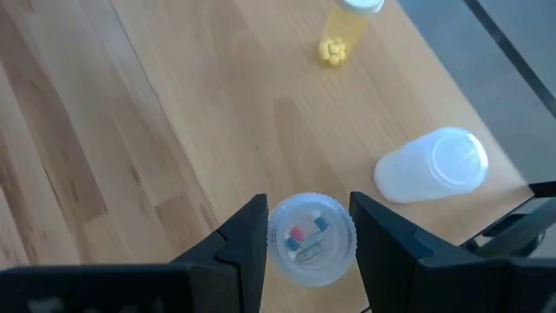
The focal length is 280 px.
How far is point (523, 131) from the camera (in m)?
1.335
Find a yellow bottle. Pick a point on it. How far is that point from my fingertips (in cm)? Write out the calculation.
Where the fingertips would meet: pixel (310, 204), depth ≈ 10.9 cm
Yellow bottle: pixel (346, 13), depth ≈ 15.1 cm
Forward = object depth − fingertip depth = 15.1 − 10.9 = 4.2 cm
Right of the fingertips ≈ 2.3 cm
Down from the fingertips ≈ -9.5 cm
Distance = √(forward² + right² + down²) = √(4.2² + 2.3² + (-9.5)²) = 10.6 cm
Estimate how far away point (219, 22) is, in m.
0.204
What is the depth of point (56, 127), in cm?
32.5
